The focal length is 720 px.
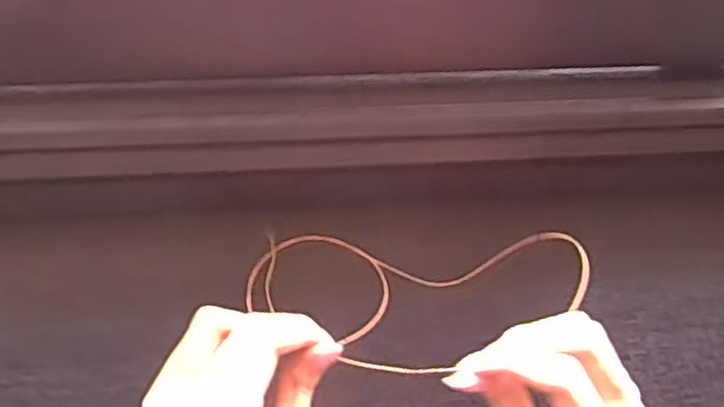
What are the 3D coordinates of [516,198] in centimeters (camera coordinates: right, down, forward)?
(9.3, -0.3, 43.9)

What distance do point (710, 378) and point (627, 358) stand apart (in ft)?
0.171

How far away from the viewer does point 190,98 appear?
15.43 inches

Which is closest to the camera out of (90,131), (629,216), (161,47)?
(90,131)

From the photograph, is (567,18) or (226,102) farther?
(567,18)

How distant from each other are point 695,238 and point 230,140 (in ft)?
0.935

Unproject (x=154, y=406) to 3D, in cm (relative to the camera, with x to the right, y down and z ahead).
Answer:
(-10.4, 10.2, 36.3)

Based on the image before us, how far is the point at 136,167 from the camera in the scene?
395 mm

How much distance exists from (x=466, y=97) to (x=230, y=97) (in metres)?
0.130

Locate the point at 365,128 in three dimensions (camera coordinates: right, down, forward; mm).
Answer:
(2, -41, 399)

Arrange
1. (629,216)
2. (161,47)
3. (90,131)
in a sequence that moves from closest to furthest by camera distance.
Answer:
(90,131)
(629,216)
(161,47)

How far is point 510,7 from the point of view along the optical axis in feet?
1.865

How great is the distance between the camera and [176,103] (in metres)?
0.391

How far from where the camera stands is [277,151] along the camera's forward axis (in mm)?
397

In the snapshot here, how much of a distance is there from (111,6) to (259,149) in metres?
0.202

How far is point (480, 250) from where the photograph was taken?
45.0 centimetres

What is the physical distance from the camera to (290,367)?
1.199 ft

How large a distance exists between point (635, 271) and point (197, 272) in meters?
0.263

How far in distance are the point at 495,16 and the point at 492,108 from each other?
0.203 meters

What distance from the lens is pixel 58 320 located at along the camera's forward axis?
415 millimetres

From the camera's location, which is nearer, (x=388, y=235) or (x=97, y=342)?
(x=97, y=342)

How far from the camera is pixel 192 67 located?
0.558 metres

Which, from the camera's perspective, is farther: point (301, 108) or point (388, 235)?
point (388, 235)
